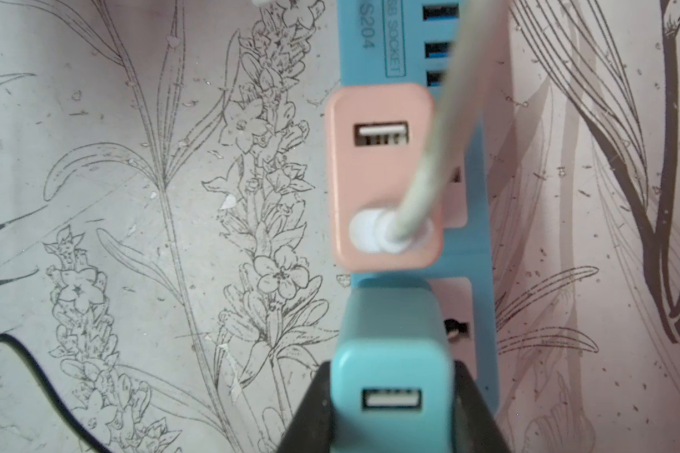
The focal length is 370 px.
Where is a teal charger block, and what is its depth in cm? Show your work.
Position in the image: (391, 443)
Edges: (330, 392), (453, 393)
Size in pixels = sqrt((453 - 330)**2 + (393 - 392)**2) = 123 px
Actual size ~ 2.5 cm
Distance from the camera = focal length * actual size / size in pixels = 370 * 2.5 / 123 = 7.5 cm
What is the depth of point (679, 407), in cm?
15.7
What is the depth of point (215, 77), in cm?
16.2
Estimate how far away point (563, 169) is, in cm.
16.0
